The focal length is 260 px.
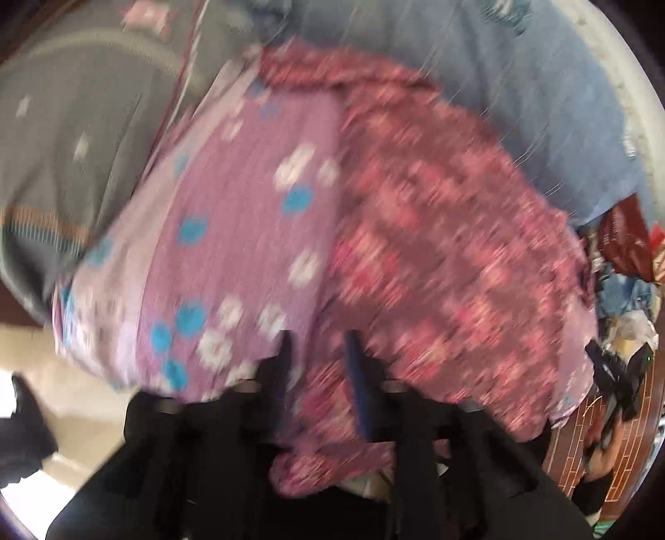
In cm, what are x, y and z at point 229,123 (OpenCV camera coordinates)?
(-10.5, -16.8, 23.7)

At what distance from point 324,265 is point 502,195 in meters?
0.34

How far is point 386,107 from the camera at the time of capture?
27.0 cm

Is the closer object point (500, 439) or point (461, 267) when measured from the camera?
point (500, 439)

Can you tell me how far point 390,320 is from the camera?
20.5 centimetres

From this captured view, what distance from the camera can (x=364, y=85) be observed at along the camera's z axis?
0.27m

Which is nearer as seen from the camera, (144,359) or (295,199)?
(144,359)

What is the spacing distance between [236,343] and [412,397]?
14.0 cm

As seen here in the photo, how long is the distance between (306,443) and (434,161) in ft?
1.09

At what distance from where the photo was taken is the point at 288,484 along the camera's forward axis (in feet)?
0.52

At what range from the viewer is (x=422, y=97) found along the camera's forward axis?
0.30 meters

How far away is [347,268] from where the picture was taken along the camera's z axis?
0.685 ft

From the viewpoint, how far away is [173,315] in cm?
16.6

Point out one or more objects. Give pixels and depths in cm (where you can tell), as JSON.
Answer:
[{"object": "red floral garment", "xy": [437, 233], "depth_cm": 23.9}, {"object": "lilac garment", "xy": [249, 216], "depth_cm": 20.6}, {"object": "grey blanket", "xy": [75, 125]}, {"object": "blue bedsheet", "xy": [478, 62]}]

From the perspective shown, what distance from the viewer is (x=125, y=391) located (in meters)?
0.14

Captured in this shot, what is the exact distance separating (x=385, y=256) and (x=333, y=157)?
11.5 cm

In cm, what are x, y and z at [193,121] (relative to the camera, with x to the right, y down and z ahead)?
(-14.2, -16.8, 21.8)

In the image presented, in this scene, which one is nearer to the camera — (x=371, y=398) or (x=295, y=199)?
(x=371, y=398)
